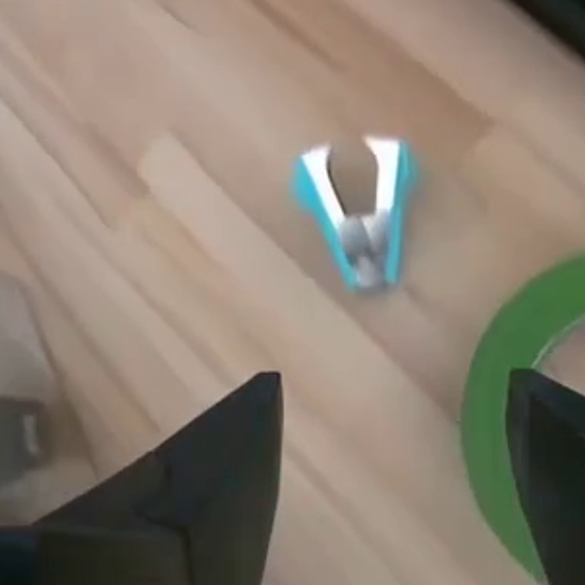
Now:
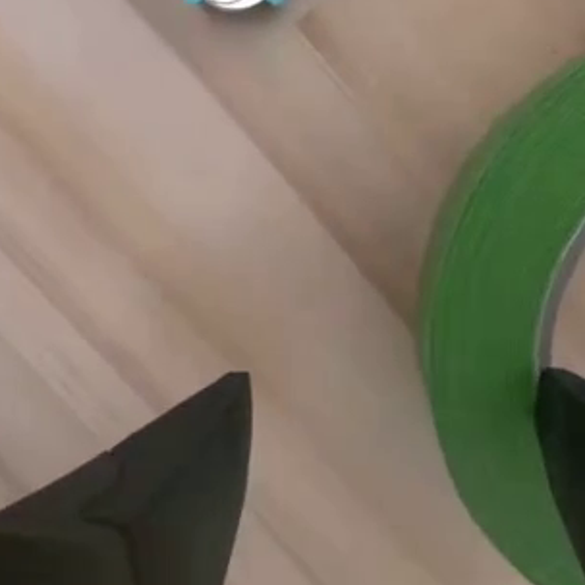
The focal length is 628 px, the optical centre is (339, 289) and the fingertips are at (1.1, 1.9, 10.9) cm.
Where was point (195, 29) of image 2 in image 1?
[352, 299]
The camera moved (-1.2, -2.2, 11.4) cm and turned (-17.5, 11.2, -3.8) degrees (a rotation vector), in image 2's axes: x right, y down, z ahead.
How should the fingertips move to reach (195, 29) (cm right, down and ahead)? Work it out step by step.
Match in image 1: (352, 299)
Lens distortion: small
Corrected for the turn = (352, 299) rotated by (17.5, -11.2, 3.8) degrees = (231, 97)
Parallax in y = 97 - 29 = 68 px
Pixels from centre = 97 - 289 = -192 px
Depth = (focal length * move down - pixels from centre * move ahead) / parallax = (628 * (-2.2) - (-192) * 11.4) / 68 = (-1381.6 - (-2188.8)) / 68 = 807.2 / 68 = 11.9 cm
Right of the camera = (x - centre x) * depth / focal length = (195 - 339) * 11.9 / 628 = -2.7 cm
Down from the camera = (y - centre y) * depth / focal length = (29 - 289) * 11.9 / 628 = -4.9 cm
From the fingertips = (right, down, depth) - fingertips = (-2.7, -4.9, 11.9) - (1.1, 1.9, 10.9) = (-3.8, -6.8, 1.0) cm
Would the fingertips close on that exact spot? no
